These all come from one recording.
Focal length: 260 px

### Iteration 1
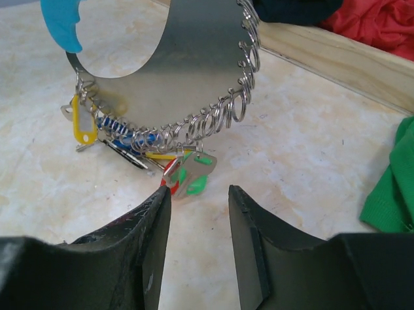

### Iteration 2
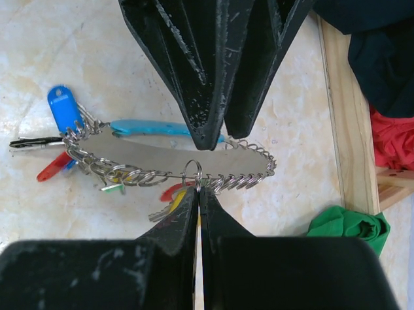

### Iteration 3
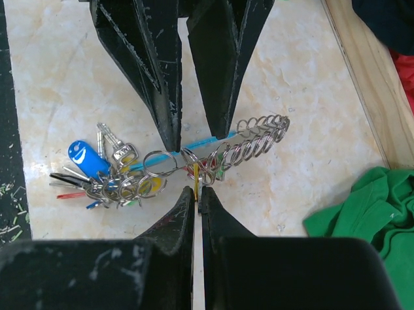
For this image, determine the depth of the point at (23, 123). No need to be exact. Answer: Approximately 0.24 m.
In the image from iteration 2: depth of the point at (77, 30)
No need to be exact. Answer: Approximately 0.24 m.
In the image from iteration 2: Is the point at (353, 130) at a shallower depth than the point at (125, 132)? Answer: No.
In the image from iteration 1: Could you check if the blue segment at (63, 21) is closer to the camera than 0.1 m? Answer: No.
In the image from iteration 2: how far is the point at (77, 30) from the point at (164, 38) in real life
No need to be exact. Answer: Approximately 0.17 m.
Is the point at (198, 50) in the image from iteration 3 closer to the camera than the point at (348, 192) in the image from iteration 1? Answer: Yes.
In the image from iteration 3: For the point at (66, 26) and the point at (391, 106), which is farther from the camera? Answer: The point at (391, 106).
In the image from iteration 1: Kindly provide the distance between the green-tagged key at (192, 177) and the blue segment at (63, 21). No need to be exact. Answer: Approximately 0.14 m.
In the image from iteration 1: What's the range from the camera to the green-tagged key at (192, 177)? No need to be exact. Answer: Approximately 0.21 m.
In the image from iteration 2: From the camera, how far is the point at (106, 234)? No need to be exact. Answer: Approximately 0.25 m.
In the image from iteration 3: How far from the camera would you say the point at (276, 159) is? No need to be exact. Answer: Approximately 0.33 m.
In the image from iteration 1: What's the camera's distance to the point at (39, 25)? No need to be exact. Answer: Approximately 0.45 m.
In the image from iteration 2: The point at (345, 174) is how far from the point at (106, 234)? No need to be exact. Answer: Approximately 0.36 m.
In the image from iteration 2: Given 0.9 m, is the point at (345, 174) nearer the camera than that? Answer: Yes.
